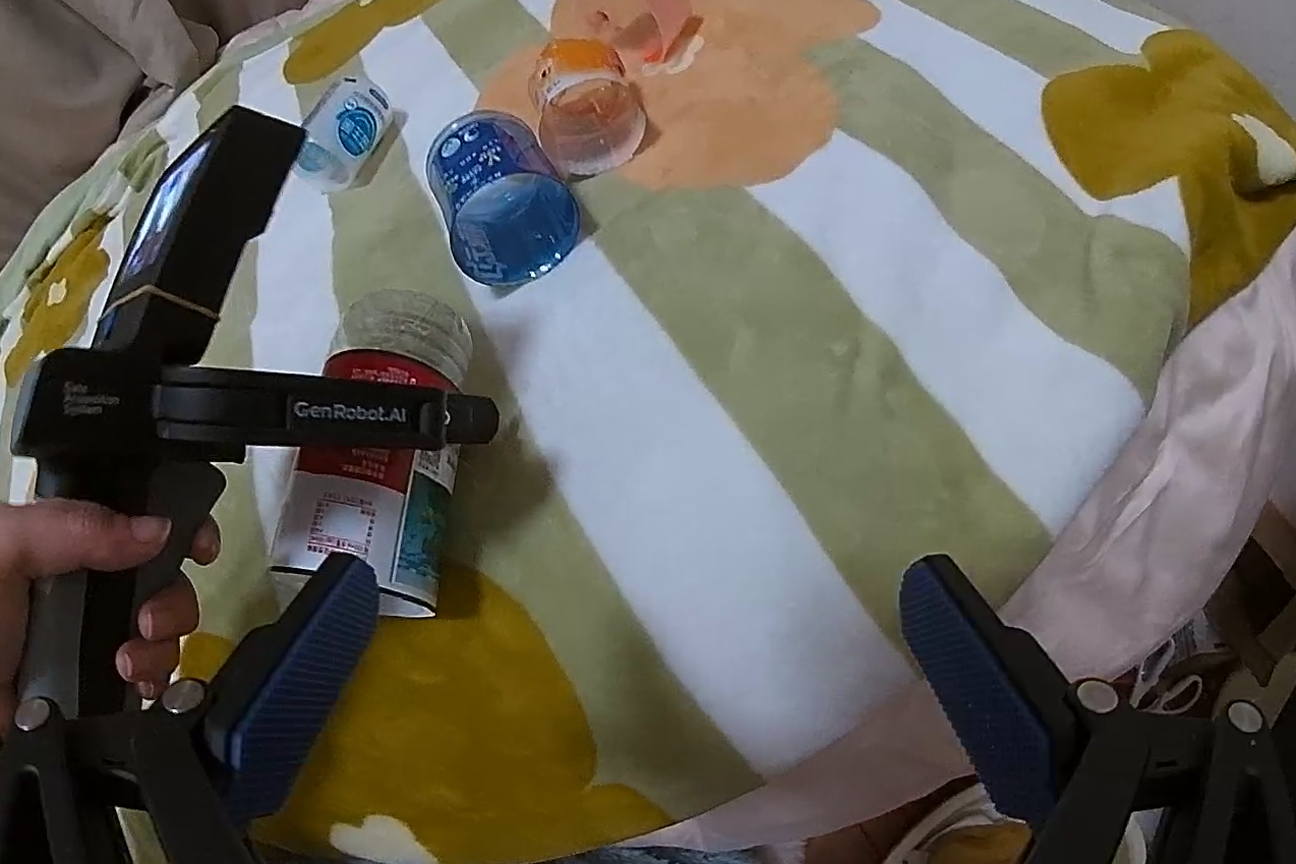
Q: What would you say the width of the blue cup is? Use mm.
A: 59 mm
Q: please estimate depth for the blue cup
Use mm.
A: 281 mm
